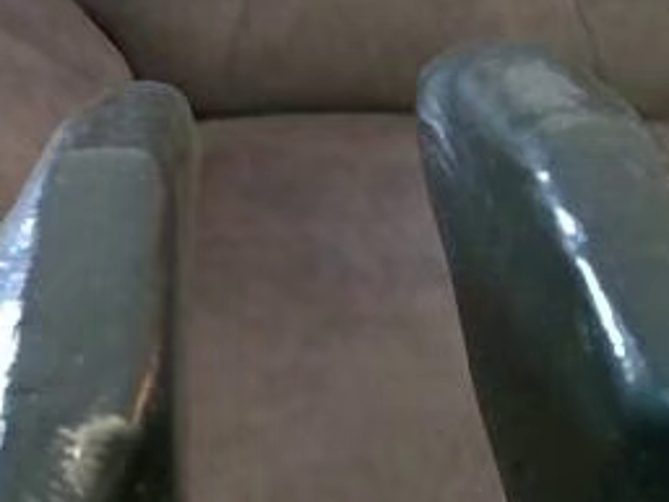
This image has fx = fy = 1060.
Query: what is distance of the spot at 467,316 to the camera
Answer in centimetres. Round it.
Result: 9 centimetres
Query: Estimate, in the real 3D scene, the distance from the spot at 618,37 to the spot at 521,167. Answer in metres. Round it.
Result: 0.79 metres
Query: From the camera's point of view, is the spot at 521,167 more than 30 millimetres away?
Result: yes
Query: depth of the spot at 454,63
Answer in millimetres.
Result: 90 millimetres
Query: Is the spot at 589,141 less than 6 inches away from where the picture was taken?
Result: yes
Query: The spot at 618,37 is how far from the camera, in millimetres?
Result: 818 millimetres
